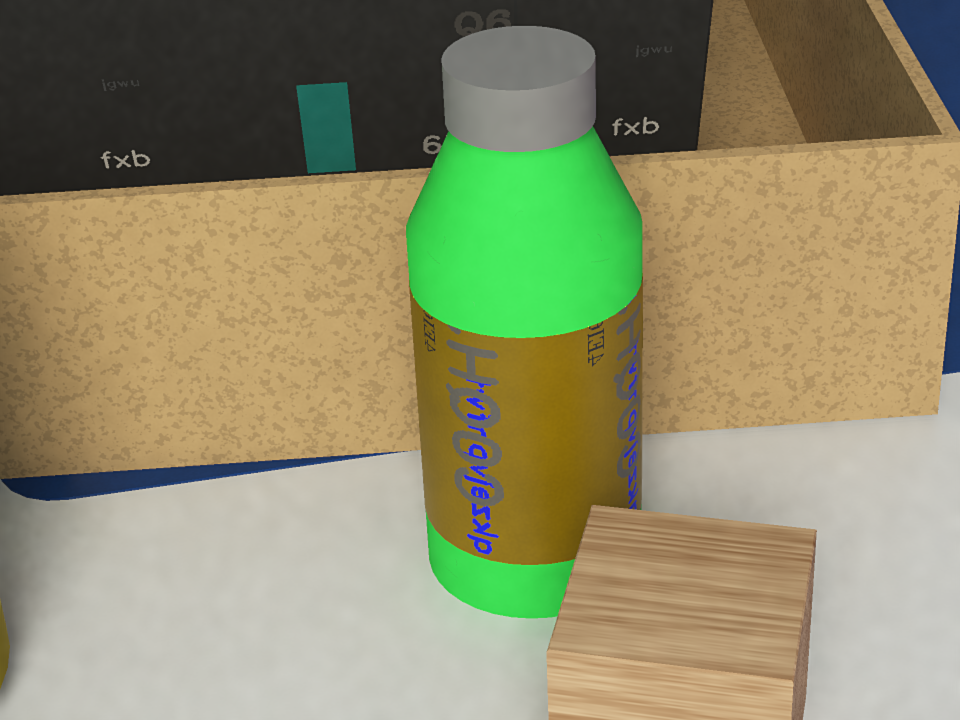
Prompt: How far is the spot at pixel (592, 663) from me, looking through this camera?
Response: 35.7 cm

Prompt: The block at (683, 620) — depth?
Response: 36.3 cm

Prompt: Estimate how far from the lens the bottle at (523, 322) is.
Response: 39.1 cm

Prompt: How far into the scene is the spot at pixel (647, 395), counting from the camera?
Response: 48.2 cm

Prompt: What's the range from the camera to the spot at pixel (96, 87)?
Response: 53.3 cm

